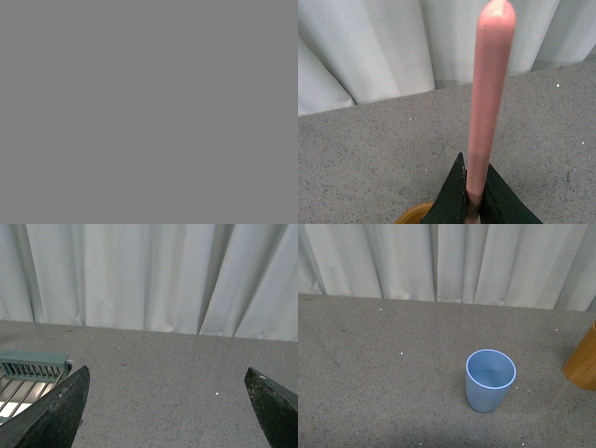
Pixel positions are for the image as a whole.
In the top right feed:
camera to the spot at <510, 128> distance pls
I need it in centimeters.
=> Maybe 33.9 cm.
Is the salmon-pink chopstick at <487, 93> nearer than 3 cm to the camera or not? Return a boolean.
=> false
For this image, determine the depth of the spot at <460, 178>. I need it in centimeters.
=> Approximately 7.7 cm.
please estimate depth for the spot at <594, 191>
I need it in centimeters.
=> Around 27.5 cm.
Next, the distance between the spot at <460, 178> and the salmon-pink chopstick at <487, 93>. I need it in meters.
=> They're about 0.041 m apart.
